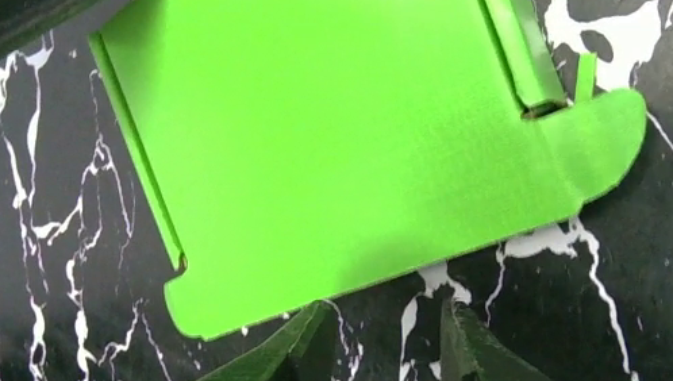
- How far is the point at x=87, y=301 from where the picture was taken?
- roughly 270 mm
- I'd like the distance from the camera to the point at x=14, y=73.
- roughly 277 mm
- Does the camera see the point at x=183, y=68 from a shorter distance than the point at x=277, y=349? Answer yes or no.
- no
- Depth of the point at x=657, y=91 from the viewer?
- roughly 130 mm
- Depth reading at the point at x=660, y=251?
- roughly 132 mm
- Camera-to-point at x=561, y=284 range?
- roughly 147 mm
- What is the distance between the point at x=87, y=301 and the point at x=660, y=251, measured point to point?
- roughly 235 mm
